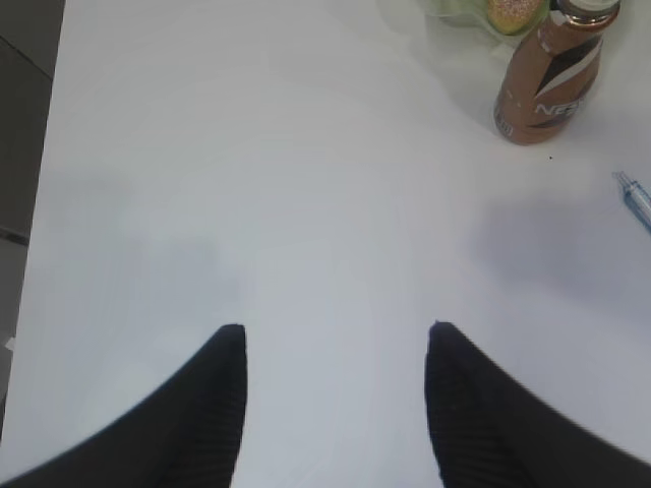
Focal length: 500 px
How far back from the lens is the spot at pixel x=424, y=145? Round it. In camera coordinates, the spot at pixel x=424, y=145 has a depth of 42 cm.
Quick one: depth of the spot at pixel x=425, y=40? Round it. The photo places the spot at pixel x=425, y=40 at a depth of 45 cm.
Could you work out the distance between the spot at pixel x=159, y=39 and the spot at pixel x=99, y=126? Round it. The Euclidean distance from the spot at pixel x=159, y=39 to the spot at pixel x=99, y=126 measures 10 cm.
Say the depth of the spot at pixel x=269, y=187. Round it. The spot at pixel x=269, y=187 has a depth from the camera of 43 cm.
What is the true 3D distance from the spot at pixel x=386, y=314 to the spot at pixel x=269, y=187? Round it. A straight line from the spot at pixel x=386, y=314 to the spot at pixel x=269, y=187 would be 15 cm long.
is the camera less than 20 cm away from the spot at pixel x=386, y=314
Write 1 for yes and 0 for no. 0
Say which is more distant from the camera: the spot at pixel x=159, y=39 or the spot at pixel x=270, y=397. Between the spot at pixel x=270, y=397 and the spot at pixel x=159, y=39, the one that lies farther from the camera is the spot at pixel x=159, y=39.
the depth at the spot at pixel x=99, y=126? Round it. Looking through the camera, the spot at pixel x=99, y=126 is about 47 cm away.
